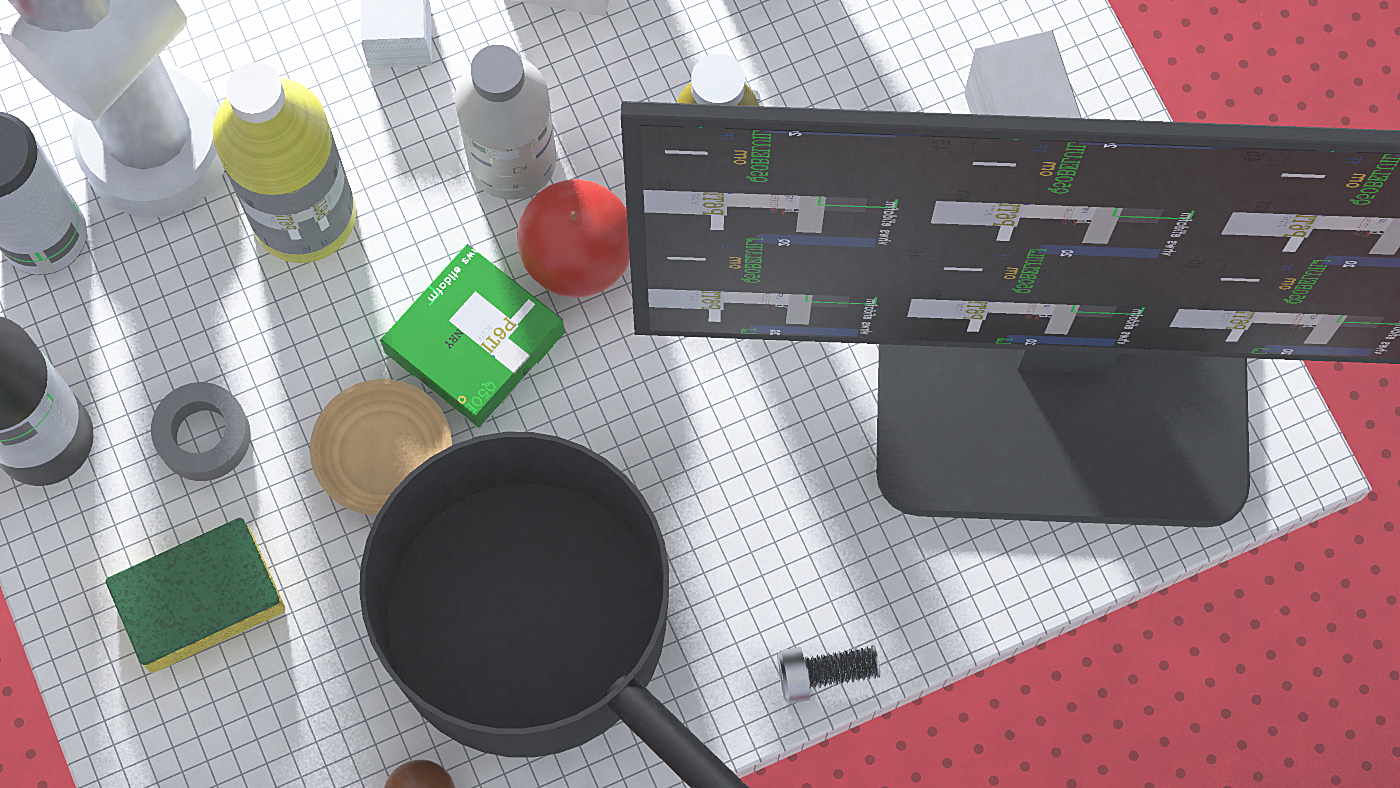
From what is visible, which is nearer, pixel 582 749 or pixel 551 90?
pixel 582 749

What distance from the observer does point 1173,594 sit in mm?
2314

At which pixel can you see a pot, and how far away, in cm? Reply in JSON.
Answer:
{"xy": [526, 601], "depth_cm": 150.1}

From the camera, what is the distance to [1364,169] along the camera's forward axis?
3.925ft

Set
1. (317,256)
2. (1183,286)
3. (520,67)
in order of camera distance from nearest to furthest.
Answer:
(1183,286), (520,67), (317,256)

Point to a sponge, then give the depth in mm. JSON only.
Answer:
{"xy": [195, 595], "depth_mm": 1475}

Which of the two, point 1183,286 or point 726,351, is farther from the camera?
point 726,351

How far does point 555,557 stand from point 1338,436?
0.471m

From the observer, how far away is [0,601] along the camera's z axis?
7.573 feet

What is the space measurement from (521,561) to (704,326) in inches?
7.16

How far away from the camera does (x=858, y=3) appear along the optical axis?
63.72 inches

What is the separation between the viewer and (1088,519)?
151.2 cm

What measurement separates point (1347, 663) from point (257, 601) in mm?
1175

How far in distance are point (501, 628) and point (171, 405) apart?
0.236 m

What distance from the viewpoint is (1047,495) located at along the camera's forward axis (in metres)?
1.514

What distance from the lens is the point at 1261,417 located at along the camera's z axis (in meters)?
1.540

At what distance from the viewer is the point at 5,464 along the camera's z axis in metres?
1.484

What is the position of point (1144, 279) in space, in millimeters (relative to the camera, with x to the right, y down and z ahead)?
(233, -60, 1350)

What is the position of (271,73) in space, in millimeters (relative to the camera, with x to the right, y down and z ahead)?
(-232, -174, 1398)
